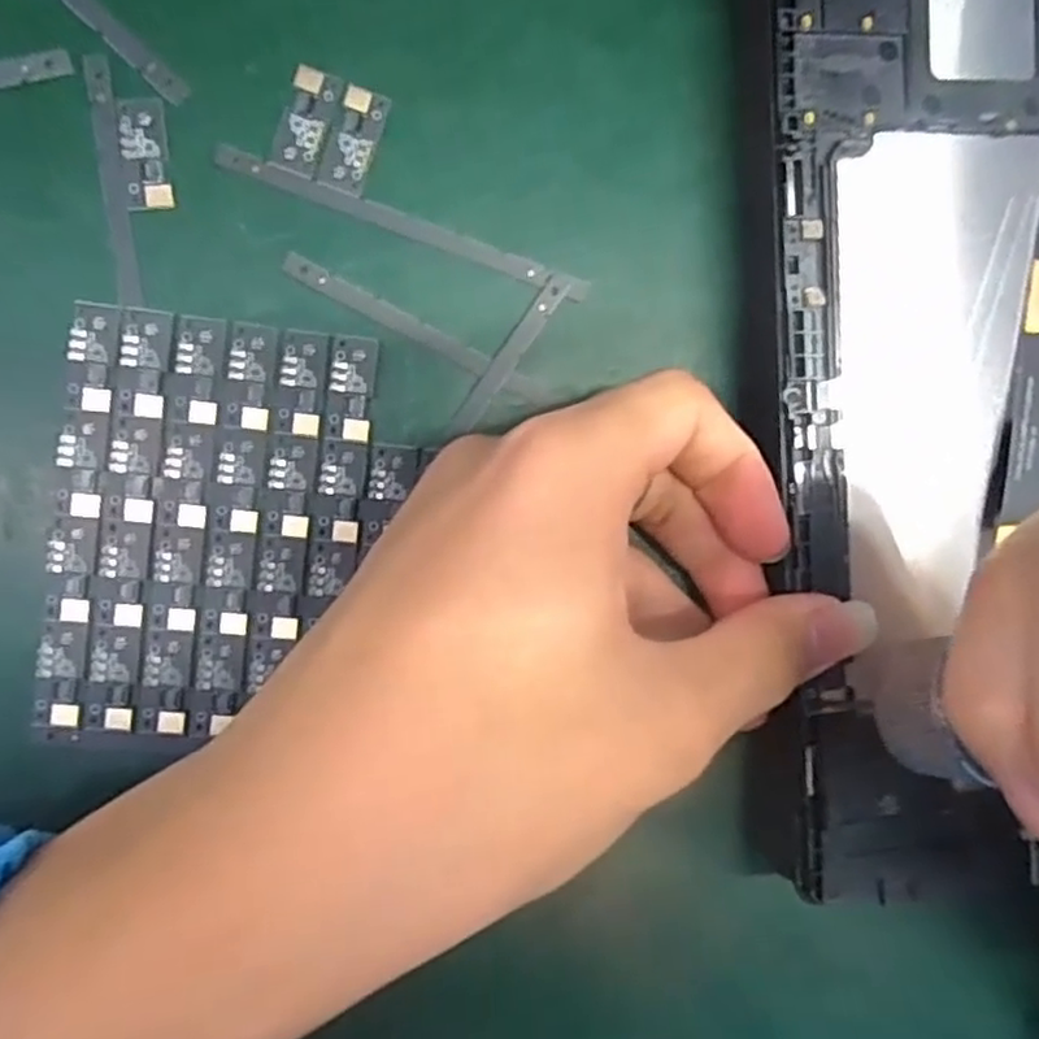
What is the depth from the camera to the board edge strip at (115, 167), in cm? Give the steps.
Opposite edges: (94, 54), (132, 305)
True size across the line of sight ~ 6.0 cm
Apparent size = sqrt((132 - 94)**2 + (305 - 54)**2) = 254 px
Focal length ~ 810 px
Depth = focal length * true size / apparent size = 810 * 6.0 / 254 = 19.1 cm
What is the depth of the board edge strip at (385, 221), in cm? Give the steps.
Opposite edges: (216, 154), (585, 294)
True size across the line of sight ~ 9.9 cm
Apparent size = sqrt((585 - 216)**2 + (294 - 154)**2) = 395 px
Depth = focal length * true size / apparent size = 810 * 9.9 / 395 = 20.3 cm
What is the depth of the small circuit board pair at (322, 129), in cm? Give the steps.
Opposite edges: (345, 81), (311, 180)
True size across the line of sight ~ 2.6 cm
Apparent size = sqrt((345 - 311)**2 + (180 - 81)**2) = 105 px
Depth = focal length * true size / apparent size = 810 * 2.6 / 105 = 20.1 cm
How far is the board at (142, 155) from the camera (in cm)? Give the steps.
Opposite edges: (138, 98), (151, 211)
True size across the line of sight ~ 2.7 cm
Apparent size = sqrt((151 - 138)**2 + (211 - 98)**2) = 114 px
Depth = focal length * true size / apparent size = 810 * 2.7 / 114 = 19.2 cm
